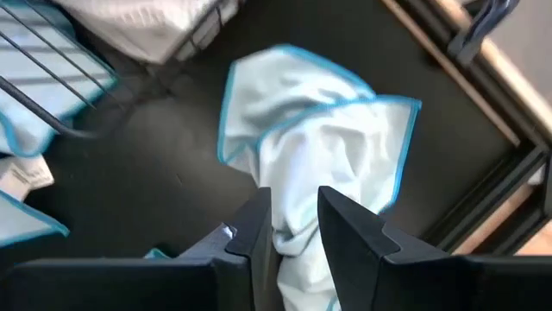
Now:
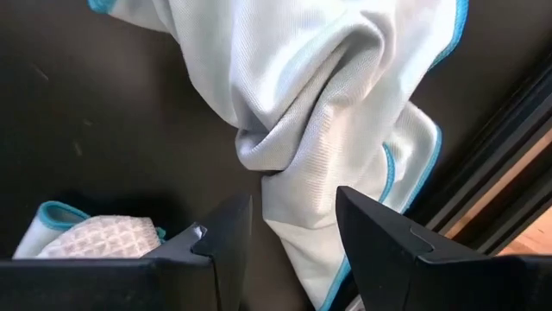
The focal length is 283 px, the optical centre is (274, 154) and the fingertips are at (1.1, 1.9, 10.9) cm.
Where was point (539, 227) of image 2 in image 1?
out of view
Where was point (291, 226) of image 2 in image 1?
[294, 289]
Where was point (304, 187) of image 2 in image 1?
[307, 267]
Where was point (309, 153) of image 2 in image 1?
[313, 250]
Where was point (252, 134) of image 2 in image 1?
[282, 232]
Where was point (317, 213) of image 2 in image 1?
[312, 284]
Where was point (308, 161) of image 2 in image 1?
[312, 254]
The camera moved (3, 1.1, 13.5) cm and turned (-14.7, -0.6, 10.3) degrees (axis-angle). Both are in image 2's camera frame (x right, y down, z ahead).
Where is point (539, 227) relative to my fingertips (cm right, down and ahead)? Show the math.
Same point in image 1: out of view, so can't triangulate
Depth ≈ 21.5 cm
Right of the camera ≈ 20.4 cm
Down from the camera ≈ 5.6 cm
From the fingertips = (right, down, depth) - fingertips = (20.4, 5.6, 21.5) - (1.1, 1.9, 10.9) = (19.3, 3.7, 10.6) cm
If I closed now, would that point be between the fingertips? no
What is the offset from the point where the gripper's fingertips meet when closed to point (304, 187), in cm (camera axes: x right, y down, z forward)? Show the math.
Same point in image 1: (307, 267)
Lens distortion: small
Corrected for the turn = (307, 267) rotated by (14.7, 0.6, -10.3) degrees = (320, 182)
Parallax in x = 320 - 304 = 16 px
Pixels from centre = 320 - 274 = 46 px
Depth = (focal length · move right - pixels from centre · move ahead) / parallax = (283 · 3 - 46 · 13.5) / 16 = (849 - 621) / 16 = 228 / 16 = 14.2 cm
Right of the camera = (x - centre x) · depth / focal length = (304 - 274) · 14.2 / 283 = 1.5 cm
Down from the camera = (y - centre y) · depth / focal length = (187 - 154) · 14.2 / 283 = 1.7 cm
From the fingertips = (right, down, depth) - fingertips = (1.5, 1.7, 14.2) - (1.1, 1.9, 10.9) = (0.4, -0.2, 3.3) cm
If I closed now, would that point be between the fingertips? no
